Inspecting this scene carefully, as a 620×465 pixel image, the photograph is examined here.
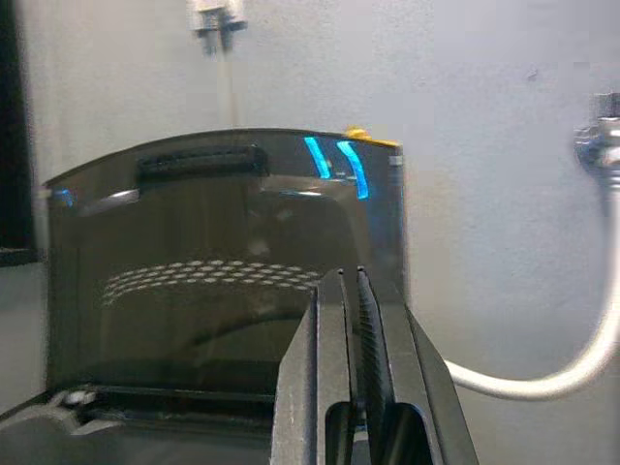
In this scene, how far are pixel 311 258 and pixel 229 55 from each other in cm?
39.4

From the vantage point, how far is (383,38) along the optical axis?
559 mm

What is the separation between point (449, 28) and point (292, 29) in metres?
0.23

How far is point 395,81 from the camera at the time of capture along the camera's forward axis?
0.56 metres

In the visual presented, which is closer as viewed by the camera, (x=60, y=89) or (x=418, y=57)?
(x=418, y=57)

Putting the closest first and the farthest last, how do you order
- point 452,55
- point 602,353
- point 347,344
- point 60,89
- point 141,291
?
point 347,344, point 602,353, point 141,291, point 452,55, point 60,89

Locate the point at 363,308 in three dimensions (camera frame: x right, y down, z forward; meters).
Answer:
(0.012, 0.018, 0.086)

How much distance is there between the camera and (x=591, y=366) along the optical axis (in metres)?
0.36

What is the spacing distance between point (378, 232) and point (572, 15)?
15.61 inches

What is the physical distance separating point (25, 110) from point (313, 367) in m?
0.97

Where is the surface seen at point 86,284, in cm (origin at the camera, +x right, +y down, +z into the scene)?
(-27.6, 6.9, 48.1)

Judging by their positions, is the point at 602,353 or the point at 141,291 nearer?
the point at 602,353

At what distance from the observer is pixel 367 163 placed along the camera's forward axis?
387mm

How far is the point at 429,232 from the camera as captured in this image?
1.775 ft

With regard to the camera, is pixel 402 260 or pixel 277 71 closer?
pixel 402 260

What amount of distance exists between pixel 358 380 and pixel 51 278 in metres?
0.54

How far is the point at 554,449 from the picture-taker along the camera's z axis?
49.9 centimetres

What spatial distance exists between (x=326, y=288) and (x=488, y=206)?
488mm

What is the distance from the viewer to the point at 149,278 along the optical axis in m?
0.46

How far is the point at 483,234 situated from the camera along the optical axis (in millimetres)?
525

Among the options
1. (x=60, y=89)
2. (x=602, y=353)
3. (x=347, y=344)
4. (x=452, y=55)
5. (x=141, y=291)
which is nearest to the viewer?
(x=347, y=344)

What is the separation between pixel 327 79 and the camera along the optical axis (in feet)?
1.90

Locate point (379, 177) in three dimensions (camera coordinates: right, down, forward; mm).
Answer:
(67, -50, 385)
